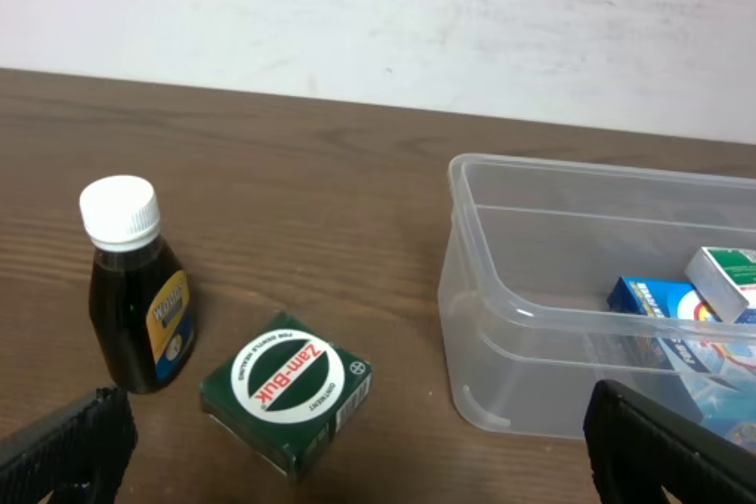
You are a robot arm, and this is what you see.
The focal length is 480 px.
Out of the container located at (567,225) and the white cap located at (116,201), which is closer to where the gripper's fingertips are?
=> the white cap
Across the image, toward the green Zam-Buk box located at (283,393), which way does the container located at (567,225) need to go? Left or right?
=> left
so is the bottle located at (142,312) more than 0.09 m from the fingertips in a straight line or what?
=> yes
Which direction in the image, down or up, should the white cap located at (116,201) be moved toward the green Zam-Buk box located at (283,393)?
=> down
i'm wondering: would 0.19 m forward leave the fingertips short of the green Zam-Buk box located at (283,393)?
=> no
